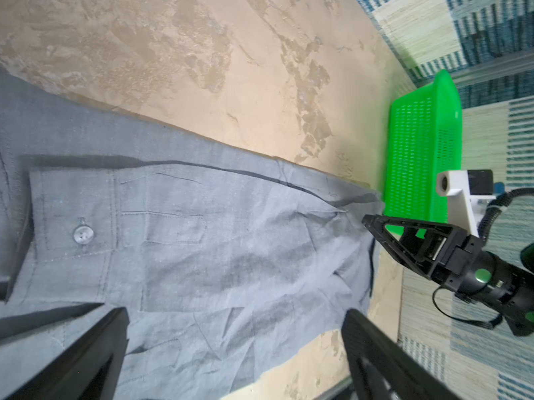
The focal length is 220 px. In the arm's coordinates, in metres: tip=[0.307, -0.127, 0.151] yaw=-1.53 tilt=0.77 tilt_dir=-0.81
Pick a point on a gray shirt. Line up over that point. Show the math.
Gray shirt: at (170, 249)
Where the gripper would land: (143, 256)
Gap right in the picture ≈ 0.026 m
Gap up in the picture ≈ 0.001 m
Picture right, in the arm's axes = (cos(yaw), sin(yaw)) = (cos(-1.53), sin(-1.53)) = (0.041, -0.999)
Picture up, in the arm's axes = (-sin(yaw), cos(yaw)) = (0.999, 0.041)
Move = gap right × picture right + gap up × picture up = 0.026 × (0.041, -0.999) + 0.001 × (0.999, 0.041) = (0.002, -0.026) m
Goal = tip + move = (0.307, -0.127) + (0.002, -0.026) = (0.309, -0.153) m
Distance to move = √(0.002² + (-0.026)²) = 0.026 m
Lined up to begin with (within 0.02 m)? 0.026 ≥ 0.02, so no
